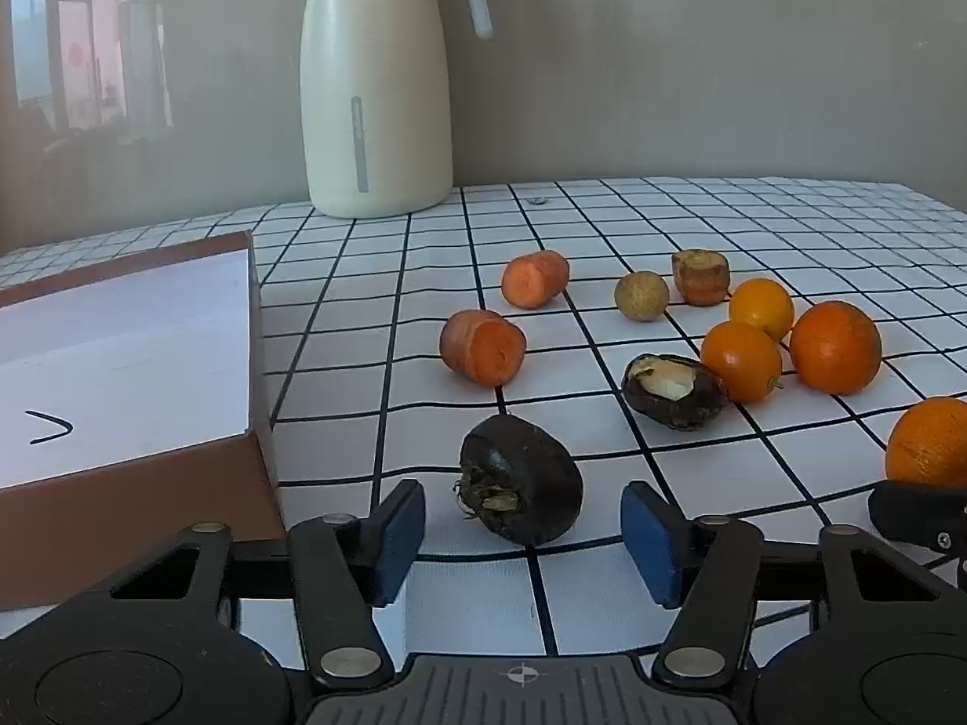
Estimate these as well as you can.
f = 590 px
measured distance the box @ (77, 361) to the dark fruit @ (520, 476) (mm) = 269
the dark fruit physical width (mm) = 37
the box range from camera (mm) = 256
